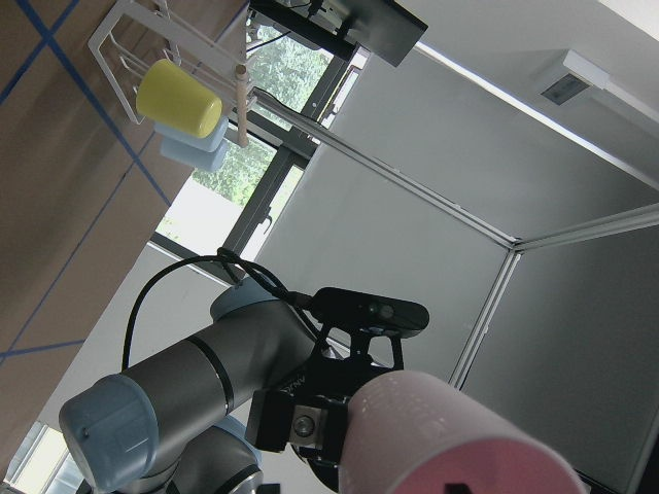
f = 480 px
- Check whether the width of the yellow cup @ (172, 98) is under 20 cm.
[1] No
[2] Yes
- [2] Yes
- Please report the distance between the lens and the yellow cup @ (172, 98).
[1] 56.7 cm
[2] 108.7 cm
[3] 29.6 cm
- [1] 56.7 cm
